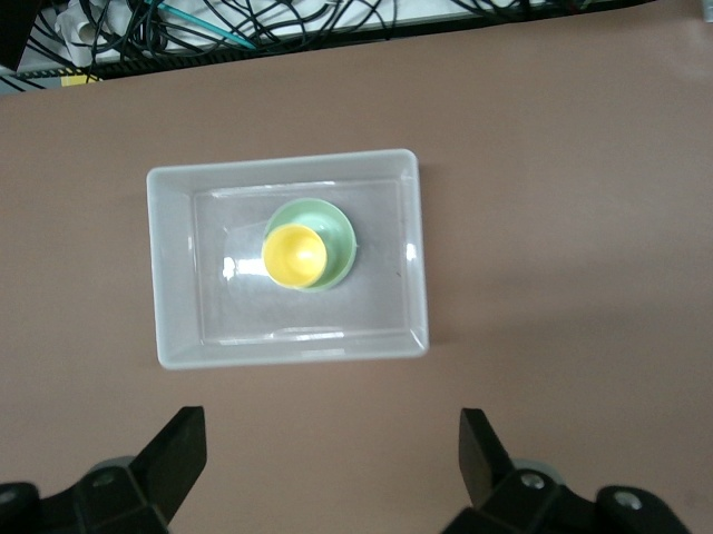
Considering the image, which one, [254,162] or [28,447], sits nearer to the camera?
[254,162]

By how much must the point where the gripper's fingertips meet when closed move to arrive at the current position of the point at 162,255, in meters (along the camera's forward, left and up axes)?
(0.361, 0.231, 0.082)

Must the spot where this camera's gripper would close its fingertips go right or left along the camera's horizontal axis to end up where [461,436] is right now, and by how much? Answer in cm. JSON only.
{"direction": "right", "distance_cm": 4.5}

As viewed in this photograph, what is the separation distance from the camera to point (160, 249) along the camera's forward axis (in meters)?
0.524

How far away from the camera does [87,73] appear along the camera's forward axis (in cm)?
62.5

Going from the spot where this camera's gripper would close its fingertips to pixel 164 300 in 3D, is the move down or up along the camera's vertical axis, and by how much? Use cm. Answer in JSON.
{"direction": "up", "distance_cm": 2.7}

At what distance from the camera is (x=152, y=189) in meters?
0.513

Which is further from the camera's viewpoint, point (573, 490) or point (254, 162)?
point (573, 490)

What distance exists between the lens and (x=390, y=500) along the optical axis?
1.967 feet

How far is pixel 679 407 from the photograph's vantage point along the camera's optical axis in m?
0.585

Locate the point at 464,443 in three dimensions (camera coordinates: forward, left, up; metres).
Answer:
(0.147, -0.035, -0.059)

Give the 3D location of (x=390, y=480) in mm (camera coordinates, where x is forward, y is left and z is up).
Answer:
(599, -42, -291)

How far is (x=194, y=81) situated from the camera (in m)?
0.606

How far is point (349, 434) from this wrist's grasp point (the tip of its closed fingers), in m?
0.467

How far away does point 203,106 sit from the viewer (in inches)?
23.87

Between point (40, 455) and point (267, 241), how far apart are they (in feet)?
1.555

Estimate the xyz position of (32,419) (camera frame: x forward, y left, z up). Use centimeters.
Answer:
(61.8, 47.2, -21.4)

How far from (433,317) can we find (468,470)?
46.4cm

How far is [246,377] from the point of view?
60.7cm

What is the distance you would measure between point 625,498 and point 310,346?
0.487 meters

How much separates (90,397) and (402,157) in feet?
1.803

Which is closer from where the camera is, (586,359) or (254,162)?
(254,162)

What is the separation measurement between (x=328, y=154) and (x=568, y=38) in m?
0.367

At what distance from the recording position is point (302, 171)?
21.54 inches

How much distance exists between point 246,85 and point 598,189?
509 millimetres
